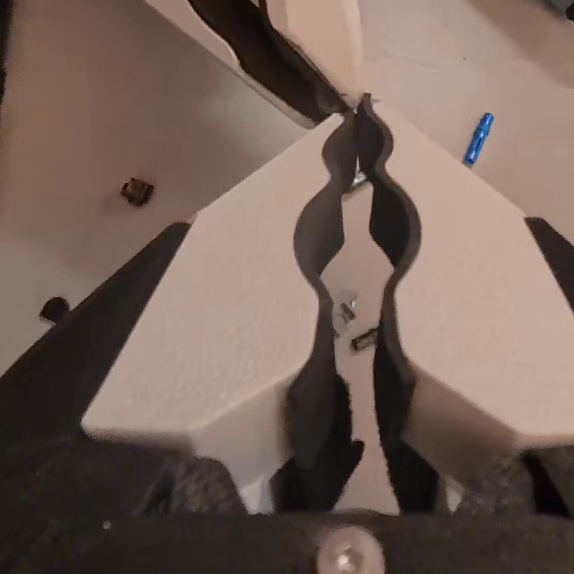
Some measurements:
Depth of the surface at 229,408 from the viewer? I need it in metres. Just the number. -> 0.071
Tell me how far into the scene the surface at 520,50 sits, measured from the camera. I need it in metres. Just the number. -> 0.236
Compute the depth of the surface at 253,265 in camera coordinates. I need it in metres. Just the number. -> 0.087
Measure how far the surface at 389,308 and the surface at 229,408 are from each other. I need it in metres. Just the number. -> 0.024
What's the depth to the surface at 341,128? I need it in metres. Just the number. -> 0.116
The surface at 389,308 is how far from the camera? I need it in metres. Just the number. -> 0.080
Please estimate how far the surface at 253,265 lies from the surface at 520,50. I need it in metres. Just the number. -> 0.213
